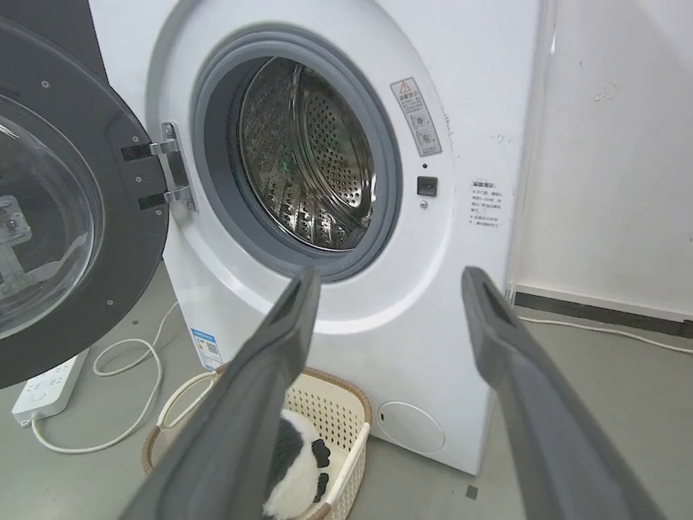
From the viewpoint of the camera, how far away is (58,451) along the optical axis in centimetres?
71.0

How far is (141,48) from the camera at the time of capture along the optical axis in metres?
0.496

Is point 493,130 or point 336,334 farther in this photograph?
point 336,334

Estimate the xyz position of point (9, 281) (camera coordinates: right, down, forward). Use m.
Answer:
(-0.438, 0.028, 0.489)

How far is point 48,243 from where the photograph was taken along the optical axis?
0.500 metres

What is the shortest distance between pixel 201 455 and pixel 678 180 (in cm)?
93.3

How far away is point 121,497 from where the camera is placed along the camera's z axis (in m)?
0.605

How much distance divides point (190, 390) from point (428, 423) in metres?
0.471

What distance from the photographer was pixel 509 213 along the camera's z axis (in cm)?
33.8

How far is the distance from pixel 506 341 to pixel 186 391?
30.37 inches

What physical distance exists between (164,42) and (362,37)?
0.292 meters

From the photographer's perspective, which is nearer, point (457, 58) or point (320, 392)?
point (457, 58)

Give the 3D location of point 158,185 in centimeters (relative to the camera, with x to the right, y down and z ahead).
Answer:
(-28.6, -11.3, 56.9)

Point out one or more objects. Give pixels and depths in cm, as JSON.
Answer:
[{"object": "white power strip", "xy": [50, 386], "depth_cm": 84.0}, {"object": "hinge", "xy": [170, 170], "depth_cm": 58.6}]

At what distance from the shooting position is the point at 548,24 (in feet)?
0.924

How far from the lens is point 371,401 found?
0.577 m

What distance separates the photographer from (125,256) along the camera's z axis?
563mm

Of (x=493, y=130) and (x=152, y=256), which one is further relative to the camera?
(x=152, y=256)
